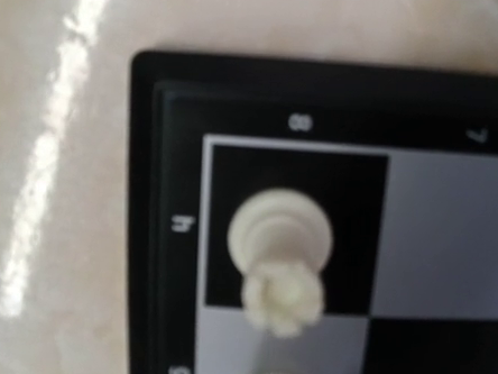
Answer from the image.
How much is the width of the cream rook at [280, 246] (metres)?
0.016 m.
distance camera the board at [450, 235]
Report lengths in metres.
0.103 m.
